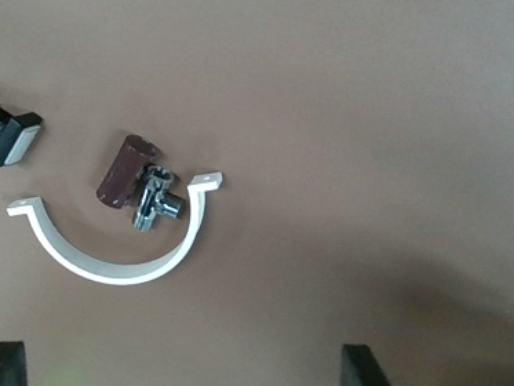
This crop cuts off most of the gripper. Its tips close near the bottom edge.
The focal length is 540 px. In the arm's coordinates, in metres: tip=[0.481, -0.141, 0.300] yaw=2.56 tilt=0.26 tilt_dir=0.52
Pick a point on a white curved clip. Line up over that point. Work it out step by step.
White curved clip: pixel (66, 254)
Spot straight below the gripper: (247, 130)
Error right in the picture ≈ -0.169 m
Error up in the picture ≈ -0.120 m
Picture right, in the arm's axes = (cos(yaw), sin(yaw)) = (cos(2.56), sin(2.56)) = (-0.836, 0.549)
Picture up, in the arm's axes = (-sin(yaw), cos(yaw)) = (-0.549, -0.836)
Move = error right · picture right + error up · picture up = -0.169 · (-0.836, 0.549) + (-0.120) · (-0.549, -0.836) = (0.207, 0.008) m
Target = tip + move = (0.481, -0.141) + (0.207, 0.008) = (0.688, -0.133) m
Length of the move = √(0.207² + 0.008²) = 0.207 m
Lined up already (within 0.02 m)? 0.207 ≥ 0.02, so no
